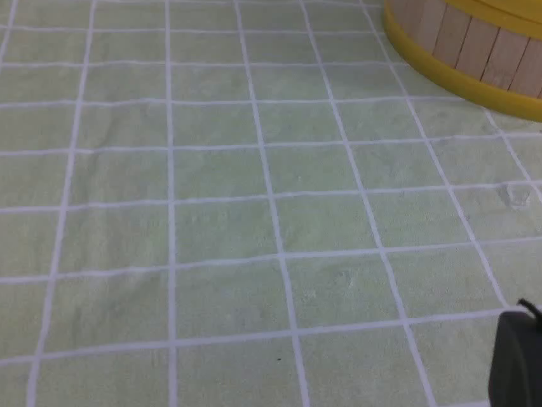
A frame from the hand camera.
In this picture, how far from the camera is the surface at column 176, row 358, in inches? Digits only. 8.4
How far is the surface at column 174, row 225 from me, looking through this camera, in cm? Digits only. 25.7
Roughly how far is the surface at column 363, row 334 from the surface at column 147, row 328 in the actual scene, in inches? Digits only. 3.3
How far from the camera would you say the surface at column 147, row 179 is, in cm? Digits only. 27.6
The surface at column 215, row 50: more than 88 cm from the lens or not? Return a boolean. false
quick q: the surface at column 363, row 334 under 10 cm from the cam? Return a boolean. false
